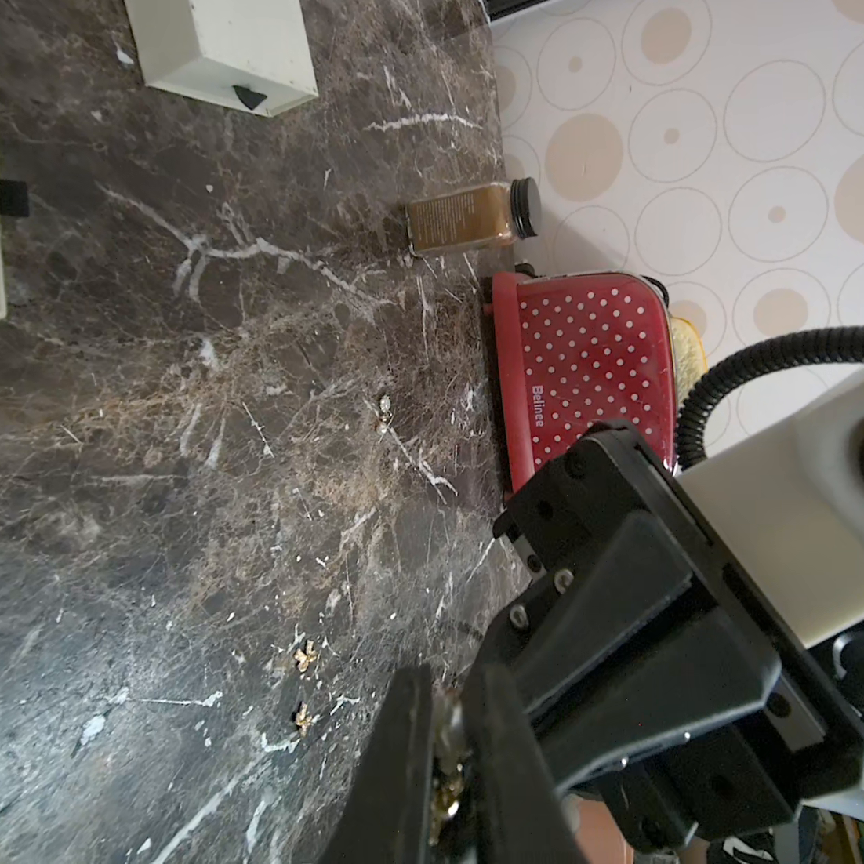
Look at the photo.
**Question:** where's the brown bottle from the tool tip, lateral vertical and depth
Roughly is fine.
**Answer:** Roughly 3 centimetres right, 2 centimetres up and 36 centimetres forward.

